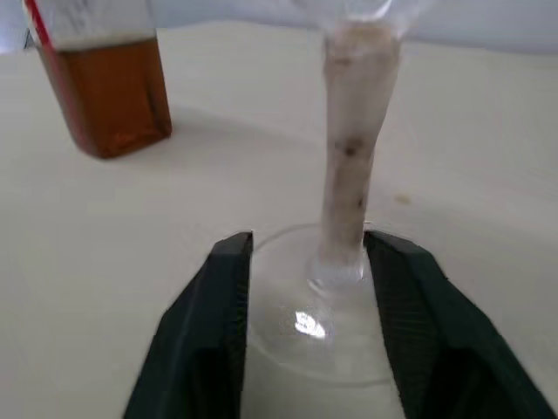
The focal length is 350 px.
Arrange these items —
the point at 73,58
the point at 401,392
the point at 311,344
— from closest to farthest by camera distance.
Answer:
the point at 401,392 → the point at 311,344 → the point at 73,58

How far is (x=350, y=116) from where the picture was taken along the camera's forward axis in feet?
0.243

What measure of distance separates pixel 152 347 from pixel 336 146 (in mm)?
56

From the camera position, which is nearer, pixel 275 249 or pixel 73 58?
pixel 275 249

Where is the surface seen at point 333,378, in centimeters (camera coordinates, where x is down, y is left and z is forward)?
(4.4, -1.5, 8.8)

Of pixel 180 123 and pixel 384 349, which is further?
pixel 180 123

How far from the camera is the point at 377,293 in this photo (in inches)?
3.80

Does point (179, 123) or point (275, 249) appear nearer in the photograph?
point (275, 249)

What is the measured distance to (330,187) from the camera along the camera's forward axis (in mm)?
86

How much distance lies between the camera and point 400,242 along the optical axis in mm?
82

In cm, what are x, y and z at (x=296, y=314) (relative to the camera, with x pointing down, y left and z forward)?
(3.3, -0.7, 10.6)

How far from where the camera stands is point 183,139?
224mm

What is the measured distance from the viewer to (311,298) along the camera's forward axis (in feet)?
0.358

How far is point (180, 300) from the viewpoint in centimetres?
6.8

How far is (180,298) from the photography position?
0.069m

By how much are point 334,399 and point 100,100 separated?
0.182 metres

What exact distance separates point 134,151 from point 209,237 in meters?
0.104

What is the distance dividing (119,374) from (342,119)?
0.277ft

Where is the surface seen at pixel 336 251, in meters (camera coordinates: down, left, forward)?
(0.013, -0.020, 0.107)

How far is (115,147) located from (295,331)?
0.157 m

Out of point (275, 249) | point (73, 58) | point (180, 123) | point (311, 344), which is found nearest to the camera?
point (311, 344)

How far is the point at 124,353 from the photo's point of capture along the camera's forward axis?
94 millimetres

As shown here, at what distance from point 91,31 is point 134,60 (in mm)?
25
